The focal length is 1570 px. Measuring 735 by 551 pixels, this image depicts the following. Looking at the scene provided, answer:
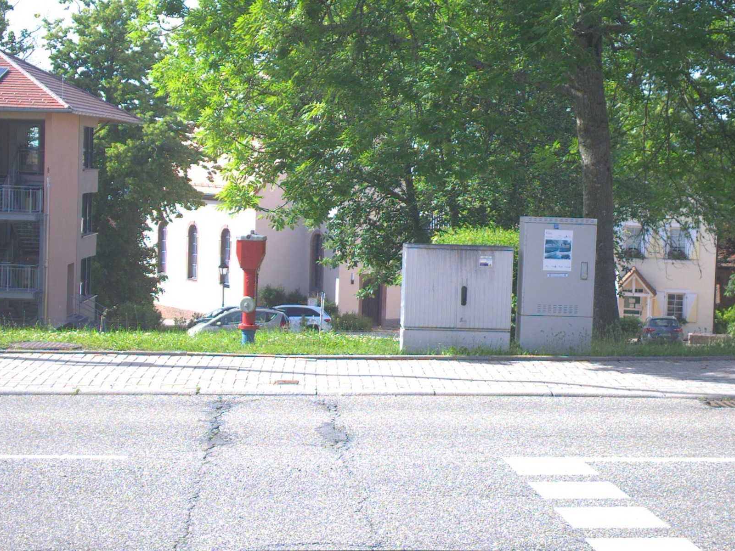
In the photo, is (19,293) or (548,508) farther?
(19,293)

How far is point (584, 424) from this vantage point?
1191 centimetres

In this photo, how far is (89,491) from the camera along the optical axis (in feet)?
29.1

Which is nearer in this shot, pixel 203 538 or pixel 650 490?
pixel 203 538

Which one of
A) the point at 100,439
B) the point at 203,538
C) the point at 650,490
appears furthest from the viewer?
the point at 100,439

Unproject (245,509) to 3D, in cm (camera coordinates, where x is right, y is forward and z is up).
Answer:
(-65, 841, -124)

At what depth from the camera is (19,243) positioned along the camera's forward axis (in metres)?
66.9

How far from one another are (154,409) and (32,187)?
57.7 meters

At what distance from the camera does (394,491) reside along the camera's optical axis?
9.01m

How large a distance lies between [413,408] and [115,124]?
2654 inches

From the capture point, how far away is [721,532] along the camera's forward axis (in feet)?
26.1

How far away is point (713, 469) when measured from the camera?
9.98 m

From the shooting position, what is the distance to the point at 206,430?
37.0 feet

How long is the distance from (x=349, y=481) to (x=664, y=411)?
14.1 feet

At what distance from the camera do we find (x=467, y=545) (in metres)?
7.62

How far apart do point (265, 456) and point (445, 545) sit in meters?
2.81

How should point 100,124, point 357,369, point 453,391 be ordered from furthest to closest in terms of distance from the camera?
point 100,124 > point 357,369 > point 453,391

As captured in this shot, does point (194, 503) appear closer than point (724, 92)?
Yes

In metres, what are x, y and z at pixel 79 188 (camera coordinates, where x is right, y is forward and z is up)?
(-12.02, 65.58, 3.62)

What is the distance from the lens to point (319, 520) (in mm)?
8059

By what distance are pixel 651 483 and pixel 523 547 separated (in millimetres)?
2081

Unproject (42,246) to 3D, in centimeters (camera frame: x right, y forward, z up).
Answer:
(-1361, 6584, 118)

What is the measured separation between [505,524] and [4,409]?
5.60 meters
